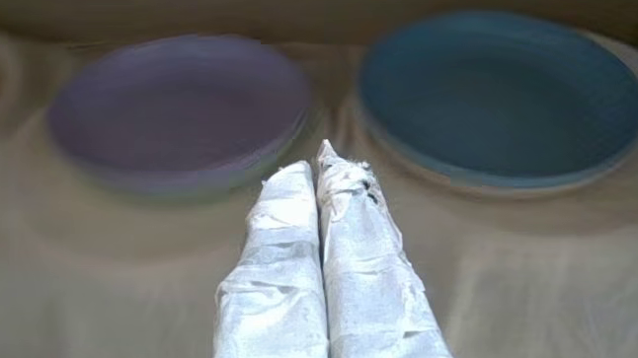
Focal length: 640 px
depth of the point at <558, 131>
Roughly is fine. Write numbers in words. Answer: four hundred fifty-two millimetres
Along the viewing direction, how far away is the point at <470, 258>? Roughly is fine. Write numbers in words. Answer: four hundred two millimetres
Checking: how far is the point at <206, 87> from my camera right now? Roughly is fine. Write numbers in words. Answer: five hundred eight millimetres
